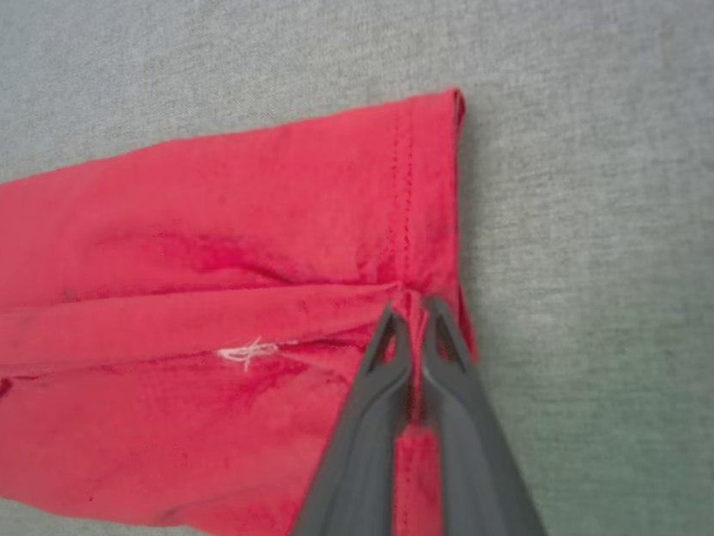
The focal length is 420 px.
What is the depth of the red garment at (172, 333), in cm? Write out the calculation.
Physical size ~ 13.9 cm
Edges: (139, 149), (208, 530)
Apparent size = sqrt((208 - 139)**2 + (530 - 149)**2) = 387 px
Distance from the camera = focal length * physical size / apparent size = 420 * 13.9 / 387 = 15.1 cm
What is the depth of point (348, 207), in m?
0.12
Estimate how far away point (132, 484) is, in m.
0.15
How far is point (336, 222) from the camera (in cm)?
12.3
